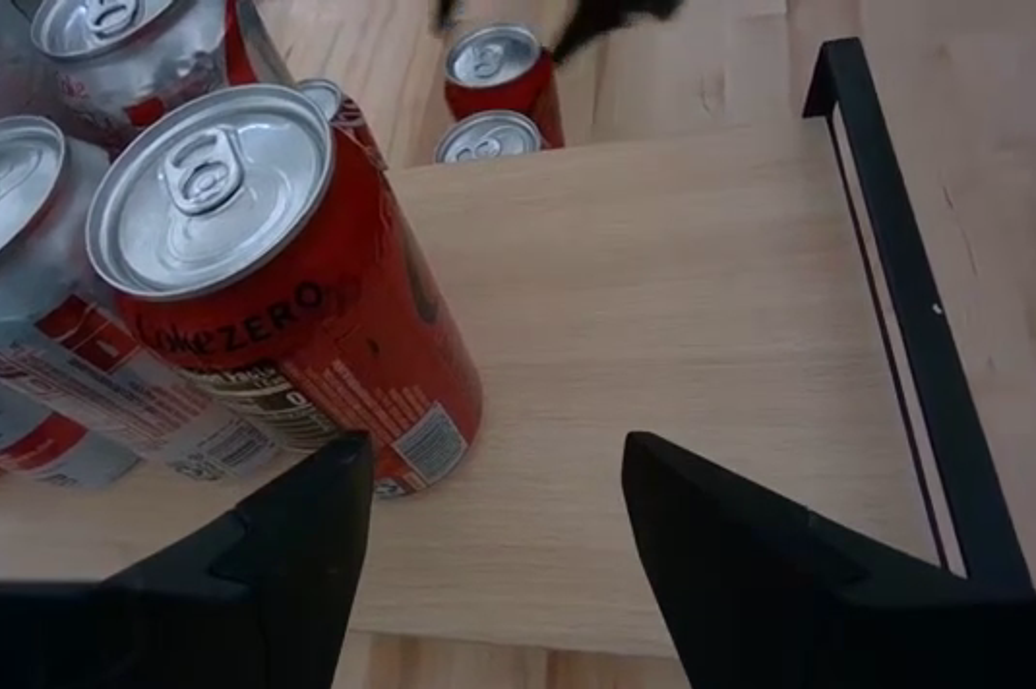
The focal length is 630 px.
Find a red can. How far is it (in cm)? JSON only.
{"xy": [500, 64], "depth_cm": 33.3}
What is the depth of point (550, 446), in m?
0.211
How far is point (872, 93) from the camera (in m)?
0.199
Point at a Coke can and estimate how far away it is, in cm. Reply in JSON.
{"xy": [254, 252], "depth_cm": 11.0}
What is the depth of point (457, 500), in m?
0.210
